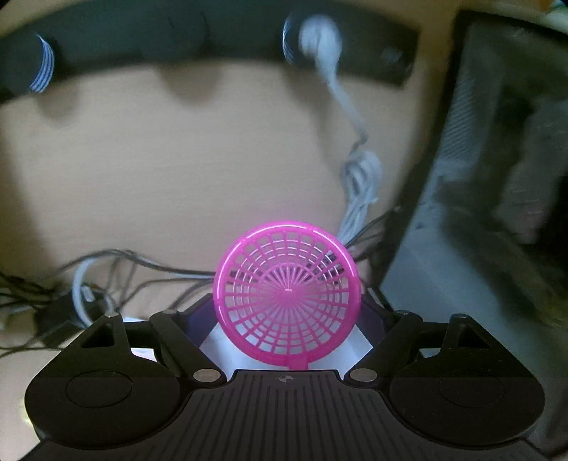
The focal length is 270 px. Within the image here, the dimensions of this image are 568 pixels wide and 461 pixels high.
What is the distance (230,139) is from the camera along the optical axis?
0.274 meters

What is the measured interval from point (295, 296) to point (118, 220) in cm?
26.7

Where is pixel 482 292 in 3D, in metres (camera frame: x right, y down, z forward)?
(0.211, 0.063, 0.220)

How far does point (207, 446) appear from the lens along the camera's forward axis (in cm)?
3.7

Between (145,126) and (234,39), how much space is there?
0.127 metres

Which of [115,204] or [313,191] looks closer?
[115,204]

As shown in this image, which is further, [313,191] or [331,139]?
[313,191]

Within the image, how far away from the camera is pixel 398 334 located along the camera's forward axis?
7.8 cm

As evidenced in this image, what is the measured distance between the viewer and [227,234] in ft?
1.143

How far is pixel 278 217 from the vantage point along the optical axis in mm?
358

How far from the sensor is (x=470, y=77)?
18.7cm

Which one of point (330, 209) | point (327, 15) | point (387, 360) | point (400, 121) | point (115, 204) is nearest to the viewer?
point (387, 360)

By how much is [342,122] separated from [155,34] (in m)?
0.233

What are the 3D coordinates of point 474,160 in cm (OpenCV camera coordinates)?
(22.3, -8.6, 24.4)

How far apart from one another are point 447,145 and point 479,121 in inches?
2.05

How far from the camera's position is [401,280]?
1.116ft

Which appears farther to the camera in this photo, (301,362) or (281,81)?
(281,81)

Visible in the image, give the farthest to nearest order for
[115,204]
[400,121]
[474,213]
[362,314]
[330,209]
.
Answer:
[330,209]
[400,121]
[115,204]
[474,213]
[362,314]

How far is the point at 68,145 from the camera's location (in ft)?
0.677

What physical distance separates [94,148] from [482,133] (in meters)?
0.436

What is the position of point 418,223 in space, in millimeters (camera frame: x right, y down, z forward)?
(168, -12, 304)

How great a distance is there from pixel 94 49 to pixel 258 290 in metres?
0.255

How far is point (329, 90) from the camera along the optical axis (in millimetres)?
270
